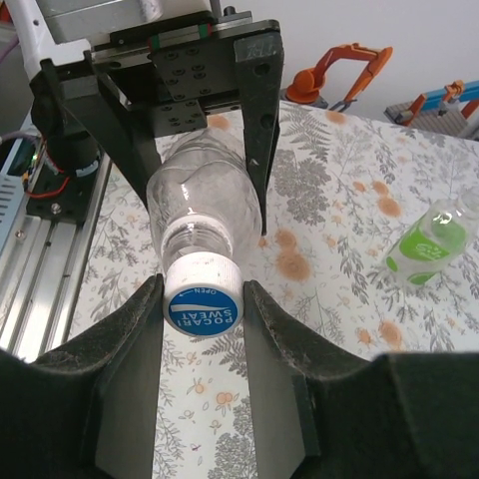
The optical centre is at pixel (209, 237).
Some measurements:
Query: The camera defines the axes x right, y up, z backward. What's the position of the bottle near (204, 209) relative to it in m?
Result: -0.002, 0.013, -0.175
